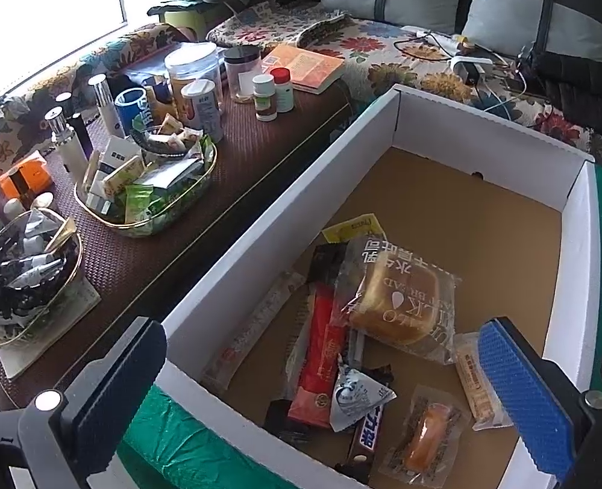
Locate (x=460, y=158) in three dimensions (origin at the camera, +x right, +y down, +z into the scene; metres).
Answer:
(0.236, -0.124, 0.503)

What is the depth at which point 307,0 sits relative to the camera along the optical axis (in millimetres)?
1363

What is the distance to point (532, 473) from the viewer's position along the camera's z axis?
0.667 ft

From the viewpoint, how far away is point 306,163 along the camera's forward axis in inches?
30.50

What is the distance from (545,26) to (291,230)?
3.938ft

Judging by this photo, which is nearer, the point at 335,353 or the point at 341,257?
the point at 335,353

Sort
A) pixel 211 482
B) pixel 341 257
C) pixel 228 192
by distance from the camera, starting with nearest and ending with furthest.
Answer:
1. pixel 211 482
2. pixel 341 257
3. pixel 228 192

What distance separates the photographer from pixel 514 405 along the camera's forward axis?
0.084 metres

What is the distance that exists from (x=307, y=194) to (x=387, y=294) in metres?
0.131

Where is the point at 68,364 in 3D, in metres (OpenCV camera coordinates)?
(-0.317, 0.169, 0.419)

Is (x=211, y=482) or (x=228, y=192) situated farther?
(x=228, y=192)

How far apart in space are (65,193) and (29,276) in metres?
0.268

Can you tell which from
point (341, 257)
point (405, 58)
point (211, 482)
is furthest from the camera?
point (405, 58)

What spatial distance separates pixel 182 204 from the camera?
0.551 meters

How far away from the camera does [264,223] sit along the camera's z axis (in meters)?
0.337

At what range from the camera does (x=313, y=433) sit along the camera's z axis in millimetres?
298

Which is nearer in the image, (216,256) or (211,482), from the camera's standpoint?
(211,482)

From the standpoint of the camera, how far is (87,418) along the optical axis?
6.7 cm

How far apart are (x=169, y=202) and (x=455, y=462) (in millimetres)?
493

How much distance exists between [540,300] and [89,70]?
1.179 meters

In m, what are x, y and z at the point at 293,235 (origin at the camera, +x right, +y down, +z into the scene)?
(-0.008, -0.009, 0.389)

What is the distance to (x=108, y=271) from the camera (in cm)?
51.7

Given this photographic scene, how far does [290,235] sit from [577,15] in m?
1.288
